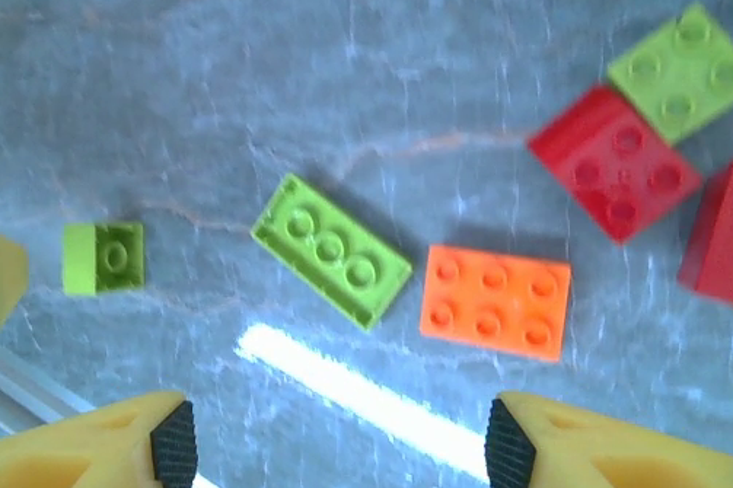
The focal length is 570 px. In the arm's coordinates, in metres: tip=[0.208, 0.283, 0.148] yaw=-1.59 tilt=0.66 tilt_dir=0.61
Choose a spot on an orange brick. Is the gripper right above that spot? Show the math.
Orange brick: pixel (496, 300)
Where the gripper would land: (475, 323)
Error right in the picture ≈ 0.007 m
Error up in the picture ≈ 0.008 m
Picture right, in the arm's axes = (cos(yaw), sin(yaw)) = (cos(-1.59), sin(-1.59)) = (-0.019, -1.000)
Picture up, in the arm's axes = (-sin(yaw), cos(yaw)) = (1.000, -0.019)
Move = error right · picture right + error up · picture up = 0.007 · (-0.019, -1.000) + 0.008 · (1.000, -0.019) = (0.008, -0.007) m
Goal = tip + move = (0.208, 0.283) + (0.008, -0.007) = (0.216, 0.276) m
Distance to move = √(0.008² + (-0.007)²) = 0.011 m
Lined up (within 0.02 m)? 0.011 < 0.02, so yes
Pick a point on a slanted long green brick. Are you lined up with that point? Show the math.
Slanted long green brick: pixel (335, 249)
Where the gripper would land: (475, 323)
Error right in the picture ≈ -0.056 m
Error up in the picture ≈ 0.025 m
Picture right, in the arm's axes = (cos(yaw), sin(yaw)) = (cos(-1.59), sin(-1.59)) = (-0.019, -1.000)
Picture up, in the arm's axes = (-sin(yaw), cos(yaw)) = (1.000, -0.019)
Move = error right · picture right + error up · picture up = -0.056 · (-0.019, -1.000) + 0.025 · (1.000, -0.019) = (0.026, 0.056) m
Goal = tip + move = (0.208, 0.283) + (0.026, 0.056) = (0.234, 0.339) m
Distance to move = √(0.026² + 0.056²) = 0.062 m
Lined up (within 0.02 m)? 0.062 ≥ 0.02, so no
